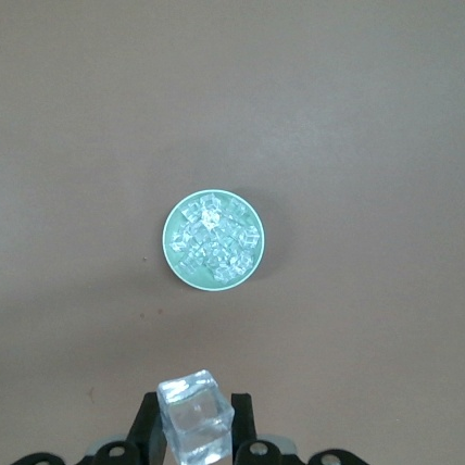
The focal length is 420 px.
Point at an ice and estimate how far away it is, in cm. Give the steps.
Position in the image: (197, 415)
Opposite edges: (180, 378), (215, 461)
Size in the image = √((215 − 180)² + (461 − 378)²) = 90 px
True size ≈ 3.1 cm
Distance from the camera = focal length × true size / size in the image = 420 × 3.1 / 90 = 14.5 cm
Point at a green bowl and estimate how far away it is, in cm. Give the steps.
Position in the image: (202, 279)
Opposite edges: (163, 240), (264, 240)
Size in the image = 264 − 163 = 101 px
True size ≈ 13.5 cm
Distance from the camera = focal length × true size / size in the image = 420 × 13.5 / 101 = 56.1 cm
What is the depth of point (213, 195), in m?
0.556
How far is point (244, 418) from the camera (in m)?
0.136
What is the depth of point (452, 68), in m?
0.565
